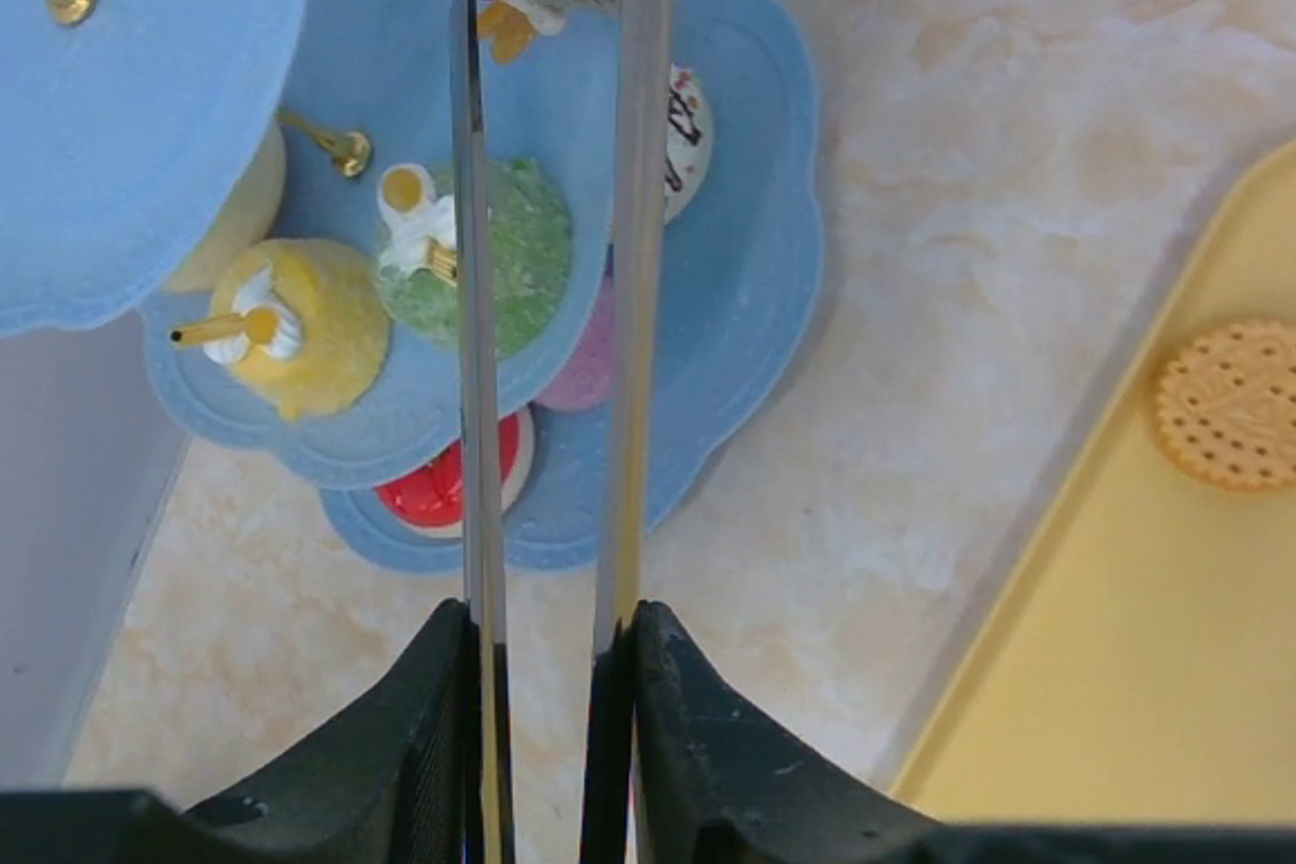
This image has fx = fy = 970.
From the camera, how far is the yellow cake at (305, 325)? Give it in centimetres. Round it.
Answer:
Roughly 28 cm
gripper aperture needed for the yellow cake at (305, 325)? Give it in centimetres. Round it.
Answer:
Roughly 5 cm
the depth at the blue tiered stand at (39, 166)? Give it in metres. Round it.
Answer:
Roughly 0.21 m
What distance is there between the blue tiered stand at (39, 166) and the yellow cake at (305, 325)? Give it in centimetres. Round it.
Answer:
Roughly 8 cm
